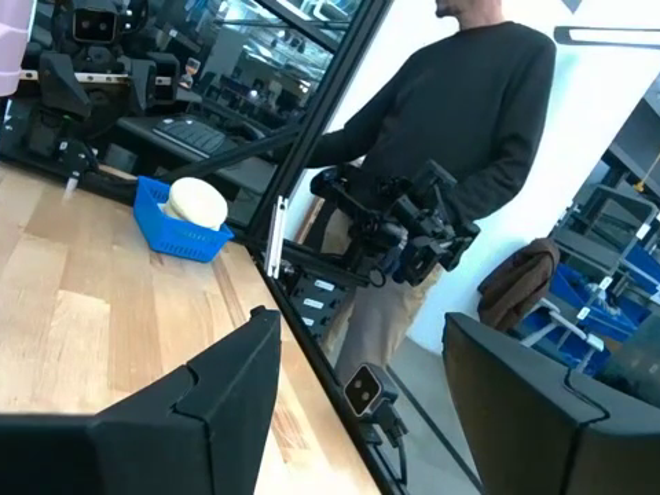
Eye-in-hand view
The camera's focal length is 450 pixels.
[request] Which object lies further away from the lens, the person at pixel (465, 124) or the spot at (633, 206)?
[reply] The spot at (633, 206).
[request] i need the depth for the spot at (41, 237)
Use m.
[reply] Roughly 0.490 metres.
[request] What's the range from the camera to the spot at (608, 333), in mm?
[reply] It's about 3009 millimetres away.
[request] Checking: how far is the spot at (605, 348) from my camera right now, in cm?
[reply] Estimated at 298.9 centimetres.
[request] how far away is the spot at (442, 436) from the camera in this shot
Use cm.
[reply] 222.6 centimetres.
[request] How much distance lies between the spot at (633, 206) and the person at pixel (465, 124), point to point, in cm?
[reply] Roughly 300.5 centimetres.
